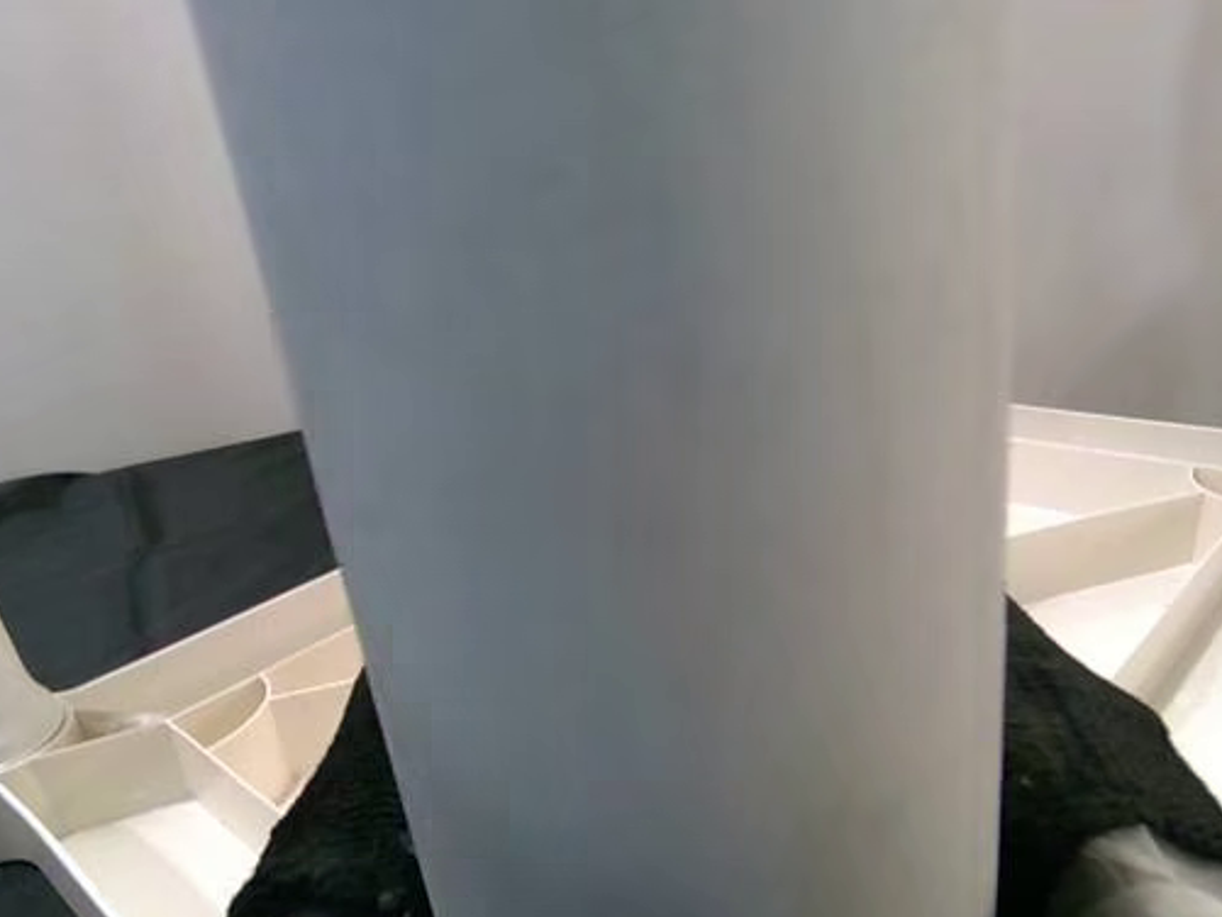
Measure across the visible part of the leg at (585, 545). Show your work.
Real size: about 4.3 cm
Edge pixels: (338, 551), (1004, 535)
Apparent size = sqrt((1004 - 338)^2 + (551 - 535)^2) = 666 px
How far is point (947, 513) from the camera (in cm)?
6.2
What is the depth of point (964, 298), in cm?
5.9
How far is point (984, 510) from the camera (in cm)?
6.4
